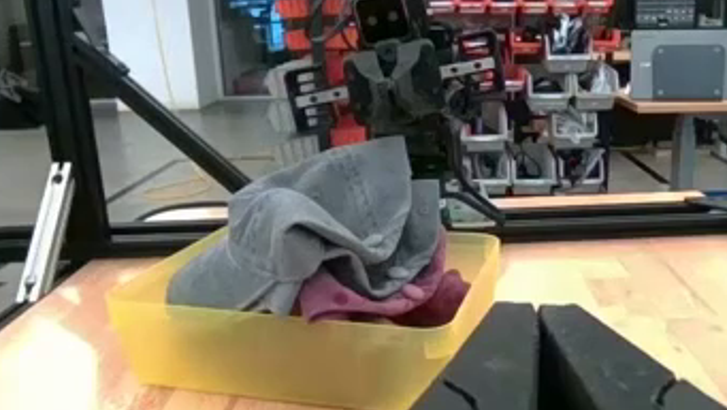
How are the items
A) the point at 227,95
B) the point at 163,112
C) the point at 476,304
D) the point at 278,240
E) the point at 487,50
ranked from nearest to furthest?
the point at 278,240 < the point at 476,304 < the point at 487,50 < the point at 163,112 < the point at 227,95

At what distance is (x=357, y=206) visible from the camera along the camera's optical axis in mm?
495

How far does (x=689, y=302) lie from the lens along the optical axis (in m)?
0.579

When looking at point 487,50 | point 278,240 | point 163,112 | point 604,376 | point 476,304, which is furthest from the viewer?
point 163,112

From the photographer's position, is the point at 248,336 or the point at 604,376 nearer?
the point at 604,376

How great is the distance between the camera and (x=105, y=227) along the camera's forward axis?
79.3cm

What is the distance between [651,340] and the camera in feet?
1.702

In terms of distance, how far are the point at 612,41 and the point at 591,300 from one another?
1932 millimetres

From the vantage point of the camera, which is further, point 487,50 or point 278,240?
point 487,50

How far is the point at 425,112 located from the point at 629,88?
195.8cm

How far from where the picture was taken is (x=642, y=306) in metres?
0.578

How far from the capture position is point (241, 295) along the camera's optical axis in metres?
0.479

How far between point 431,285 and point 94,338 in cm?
29.1

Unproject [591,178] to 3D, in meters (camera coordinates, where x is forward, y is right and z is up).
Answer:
(2.333, 0.801, 0.093)

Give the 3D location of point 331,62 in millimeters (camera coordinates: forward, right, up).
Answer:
(627, -26, 127)

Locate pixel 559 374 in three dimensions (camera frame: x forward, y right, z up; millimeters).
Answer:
(78, 23, -20)

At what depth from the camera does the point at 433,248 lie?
0.531 metres

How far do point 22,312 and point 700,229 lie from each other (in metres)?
0.693

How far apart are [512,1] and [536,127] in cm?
44.4

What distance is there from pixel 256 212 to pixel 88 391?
0.600 ft

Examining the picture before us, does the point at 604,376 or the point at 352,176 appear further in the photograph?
the point at 352,176

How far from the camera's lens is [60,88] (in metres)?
0.742

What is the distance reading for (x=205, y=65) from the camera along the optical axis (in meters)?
5.484
